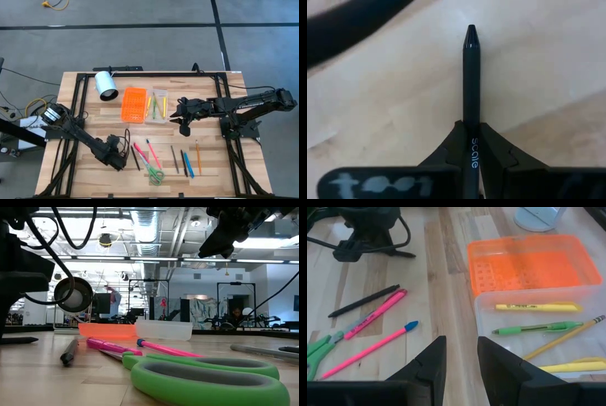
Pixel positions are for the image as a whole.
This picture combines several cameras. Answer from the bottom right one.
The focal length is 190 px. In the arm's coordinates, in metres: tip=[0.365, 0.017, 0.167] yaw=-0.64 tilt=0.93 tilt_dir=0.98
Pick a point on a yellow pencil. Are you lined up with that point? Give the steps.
Yellow pencil: pixel (563, 337)
Spot straight below the gripper: (461, 393)
Offset right in the picture ≈ 0.162 m
Offset up in the picture ≈ 0.077 m
Picture right, in the arm's axes = (cos(yaw), sin(yaw)) = (cos(-0.64), sin(-0.64)) = (0.802, -0.597)
Picture up, in the arm's axes = (-sin(yaw), cos(yaw)) = (0.597, 0.802)
Move = offset right · picture right + offset up · picture up = 0.162 · (0.802, -0.597) + 0.077 · (0.597, 0.802) = (0.176, -0.035) m
Goal = tip + move = (0.365, 0.017) + (0.176, -0.035) = (0.541, -0.018) m
Distance to move = √(0.176² + (-0.035)²) = 0.179 m
Lined up (within 0.02 m)? 0.179 ≥ 0.02, so no
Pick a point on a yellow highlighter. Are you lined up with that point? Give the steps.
Yellow highlighter: pixel (538, 306)
Spot straight below the gripper: (461, 393)
Offset right in the picture ≈ 0.133 m
Offset up in the picture ≈ 0.129 m
Picture right, in the arm's axes = (cos(yaw), sin(yaw)) = (cos(-0.64), sin(-0.64)) = (0.802, -0.597)
Picture up, in the arm's axes = (-sin(yaw), cos(yaw)) = (0.597, 0.802)
Move = offset right · picture right + offset up · picture up = 0.133 · (0.802, -0.597) + 0.129 · (0.597, 0.802) = (0.184, 0.024) m
Goal = tip + move = (0.365, 0.017) + (0.184, 0.024) = (0.549, 0.041) m
Distance to move = √(0.184² + 0.024²) = 0.186 m
Lined up (within 0.02 m)? 0.186 ≥ 0.02, so no
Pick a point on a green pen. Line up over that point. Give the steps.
Green pen: pixel (536, 328)
Spot straight below the gripper: (461, 393)
Offset right in the picture ≈ 0.122 m
Offset up in the picture ≈ 0.094 m
Picture right, in the arm's axes = (cos(yaw), sin(yaw)) = (cos(-0.64), sin(-0.64)) = (0.802, -0.597)
Picture up, in the arm's axes = (-sin(yaw), cos(yaw)) = (0.597, 0.802)
Move = offset right · picture right + offset up · picture up = 0.122 · (0.802, -0.597) + 0.094 · (0.597, 0.802) = (0.154, 0.003) m
Goal = tip + move = (0.365, 0.017) + (0.154, 0.003) = (0.519, 0.020) m
Distance to move = √(0.154² + 0.003²) = 0.154 m
Lined up before moving (within 0.02 m)? 0.154 ≥ 0.02, so no
